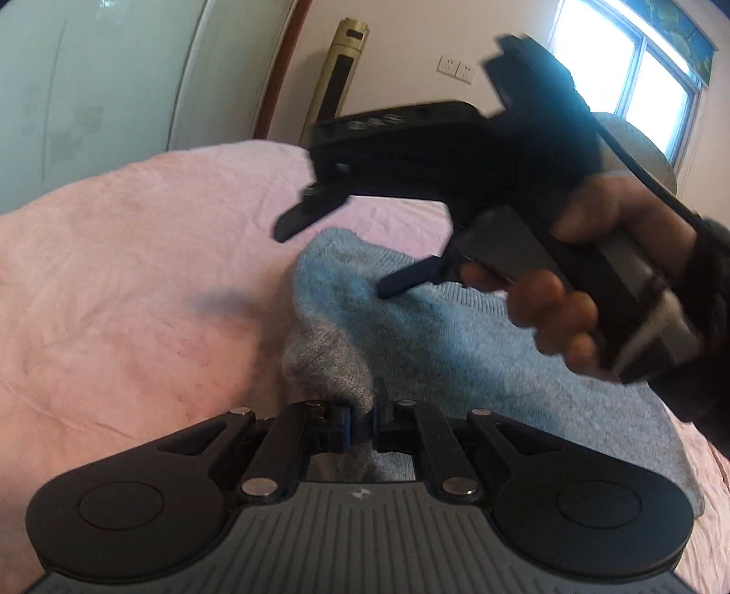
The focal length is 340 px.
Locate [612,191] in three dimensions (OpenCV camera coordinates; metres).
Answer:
(0.105, -0.049, 0.107)

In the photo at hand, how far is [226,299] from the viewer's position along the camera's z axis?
0.745 feet

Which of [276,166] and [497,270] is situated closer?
[497,270]

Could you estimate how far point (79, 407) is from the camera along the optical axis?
0.125 meters

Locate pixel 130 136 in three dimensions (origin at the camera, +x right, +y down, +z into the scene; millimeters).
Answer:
(-545, -412, 608)

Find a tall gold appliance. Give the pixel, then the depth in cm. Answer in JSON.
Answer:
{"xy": [338, 78], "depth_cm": 111.8}

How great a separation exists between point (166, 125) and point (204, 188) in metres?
0.624

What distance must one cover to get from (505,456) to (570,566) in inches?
1.34

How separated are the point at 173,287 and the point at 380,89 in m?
1.473

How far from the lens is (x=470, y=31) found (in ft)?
3.716

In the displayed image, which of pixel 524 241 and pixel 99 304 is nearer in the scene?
pixel 524 241

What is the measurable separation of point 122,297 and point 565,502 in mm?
256

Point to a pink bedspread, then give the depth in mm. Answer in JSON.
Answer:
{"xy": [137, 274], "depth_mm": 221}

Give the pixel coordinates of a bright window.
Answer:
(639, 78)

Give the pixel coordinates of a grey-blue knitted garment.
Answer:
(456,338)

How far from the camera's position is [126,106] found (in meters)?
0.541

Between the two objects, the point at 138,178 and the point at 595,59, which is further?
the point at 595,59

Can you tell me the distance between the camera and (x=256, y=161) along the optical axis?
513 mm

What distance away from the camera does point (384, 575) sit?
4.0cm

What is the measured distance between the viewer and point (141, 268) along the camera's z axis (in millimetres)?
228

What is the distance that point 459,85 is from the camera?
1.271 metres
